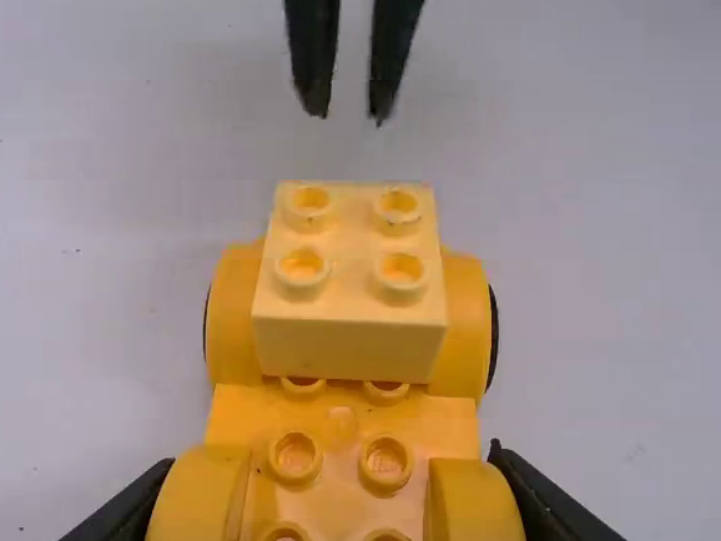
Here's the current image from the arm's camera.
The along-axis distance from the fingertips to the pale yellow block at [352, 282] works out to 0.007 m.
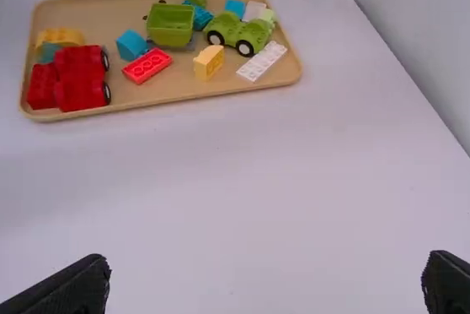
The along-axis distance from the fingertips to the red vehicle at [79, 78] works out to 0.338 m.
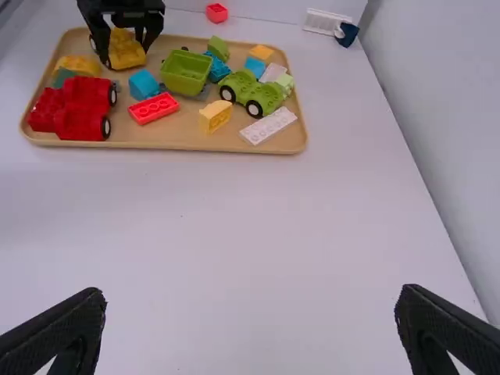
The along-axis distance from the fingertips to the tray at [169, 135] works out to 0.341 m.
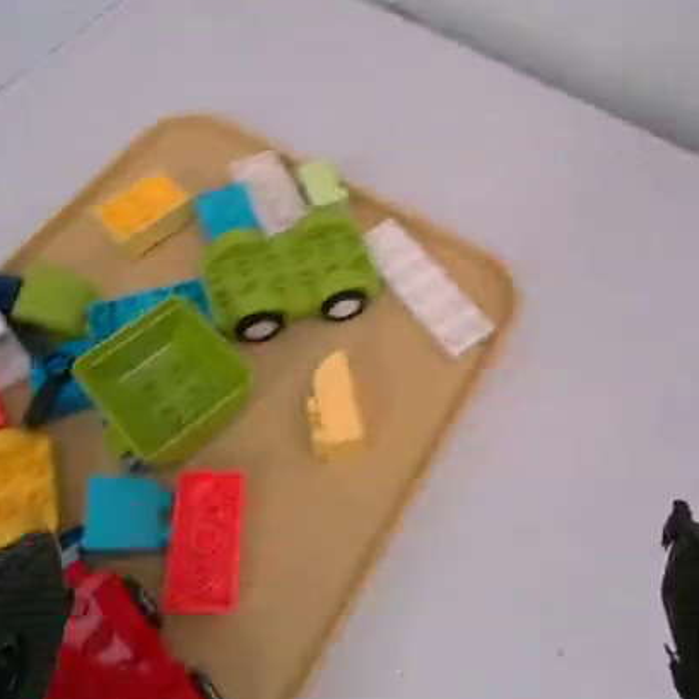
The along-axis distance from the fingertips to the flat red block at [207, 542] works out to 0.165 m.
